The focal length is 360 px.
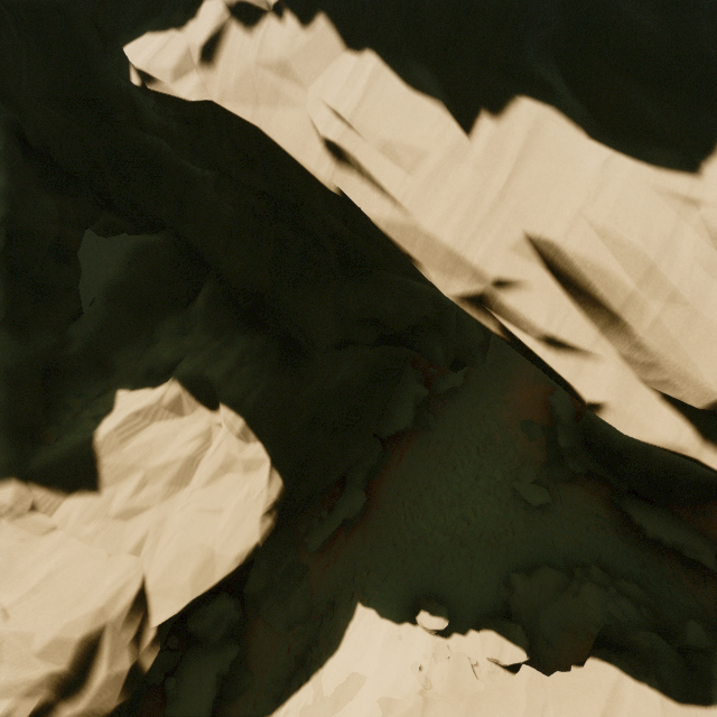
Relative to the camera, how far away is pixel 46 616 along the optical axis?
337 inches

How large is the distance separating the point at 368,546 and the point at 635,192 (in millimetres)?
15469

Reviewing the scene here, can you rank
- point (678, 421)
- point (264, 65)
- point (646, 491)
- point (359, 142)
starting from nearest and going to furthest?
point (678, 421)
point (359, 142)
point (264, 65)
point (646, 491)

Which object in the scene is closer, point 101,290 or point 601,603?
point 101,290

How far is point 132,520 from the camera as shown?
10477 millimetres

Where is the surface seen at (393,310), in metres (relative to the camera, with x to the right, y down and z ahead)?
(1.14, -1.53, 11.53)

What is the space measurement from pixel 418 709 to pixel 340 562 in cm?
537

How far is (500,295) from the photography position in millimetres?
6066

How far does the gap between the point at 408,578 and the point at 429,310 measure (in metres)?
11.4

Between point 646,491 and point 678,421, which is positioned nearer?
point 678,421

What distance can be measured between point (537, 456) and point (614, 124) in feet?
57.7

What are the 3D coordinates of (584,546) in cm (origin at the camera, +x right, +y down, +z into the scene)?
(1079, 897, 1714)

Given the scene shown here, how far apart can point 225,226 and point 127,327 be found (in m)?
4.73

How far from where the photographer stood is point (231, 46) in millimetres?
7598

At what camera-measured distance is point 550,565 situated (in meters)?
16.2

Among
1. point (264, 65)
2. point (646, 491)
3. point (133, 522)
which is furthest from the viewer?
point (646, 491)

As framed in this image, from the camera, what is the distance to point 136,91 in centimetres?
888

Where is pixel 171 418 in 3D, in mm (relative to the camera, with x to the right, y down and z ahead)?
(-5975, 1920, 11484)

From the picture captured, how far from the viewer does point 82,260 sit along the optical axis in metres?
37.9

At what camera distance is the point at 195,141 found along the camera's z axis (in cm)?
926

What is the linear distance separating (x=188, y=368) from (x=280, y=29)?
29.9ft

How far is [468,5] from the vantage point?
244 inches

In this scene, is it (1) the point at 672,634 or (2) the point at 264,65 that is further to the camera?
(1) the point at 672,634
